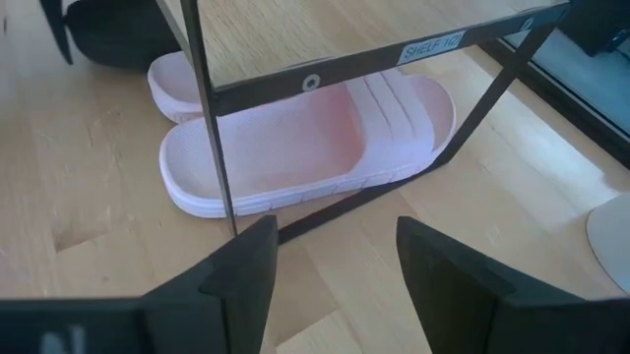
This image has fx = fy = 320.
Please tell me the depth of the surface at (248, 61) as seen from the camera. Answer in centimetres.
8.8 centimetres
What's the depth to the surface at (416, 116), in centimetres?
23.9 centimetres
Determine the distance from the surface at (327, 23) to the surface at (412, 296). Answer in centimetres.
8.9 centimetres
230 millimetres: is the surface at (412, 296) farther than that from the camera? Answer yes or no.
no
